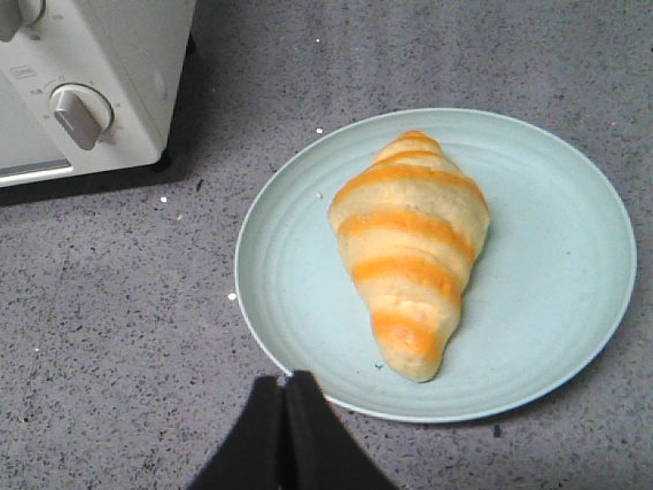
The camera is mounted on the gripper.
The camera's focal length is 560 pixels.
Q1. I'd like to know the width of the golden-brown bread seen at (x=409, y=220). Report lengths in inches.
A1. 2.9 inches

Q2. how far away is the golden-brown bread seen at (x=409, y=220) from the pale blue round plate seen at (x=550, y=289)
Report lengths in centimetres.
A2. 8.1 centimetres

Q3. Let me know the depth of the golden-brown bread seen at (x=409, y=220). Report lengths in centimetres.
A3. 28.0 centimetres

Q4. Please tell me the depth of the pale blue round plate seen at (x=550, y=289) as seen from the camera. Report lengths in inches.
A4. 11.4 inches

